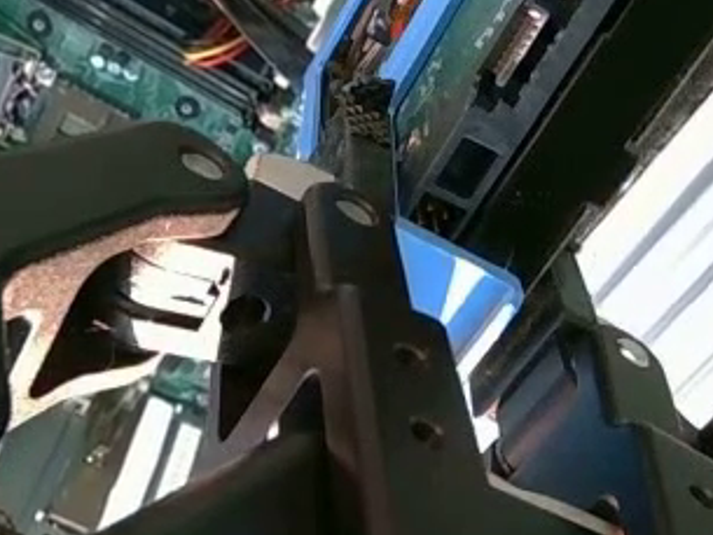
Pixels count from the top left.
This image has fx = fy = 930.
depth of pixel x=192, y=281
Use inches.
4.4 inches or so.
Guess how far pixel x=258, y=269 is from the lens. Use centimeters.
Looks like 11.3 centimeters.
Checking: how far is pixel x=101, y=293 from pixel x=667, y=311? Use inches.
That's roughly 17.2 inches.
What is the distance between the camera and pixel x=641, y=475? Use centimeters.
9.5 centimeters from the camera.
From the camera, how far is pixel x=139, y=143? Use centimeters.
Estimated at 10.9 centimeters.
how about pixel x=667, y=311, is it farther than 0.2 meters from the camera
yes
